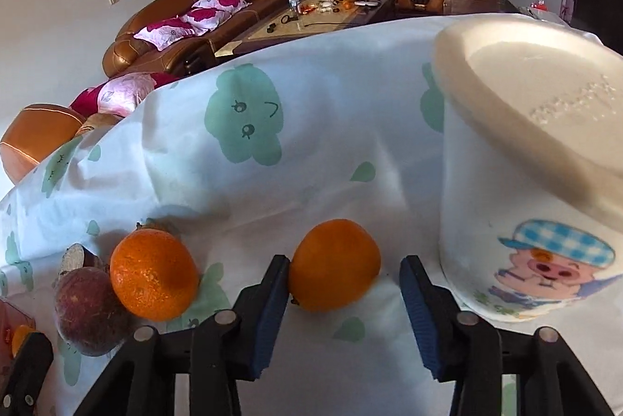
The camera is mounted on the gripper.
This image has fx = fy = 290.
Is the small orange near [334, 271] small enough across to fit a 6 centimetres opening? Yes
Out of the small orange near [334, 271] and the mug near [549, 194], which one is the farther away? The small orange
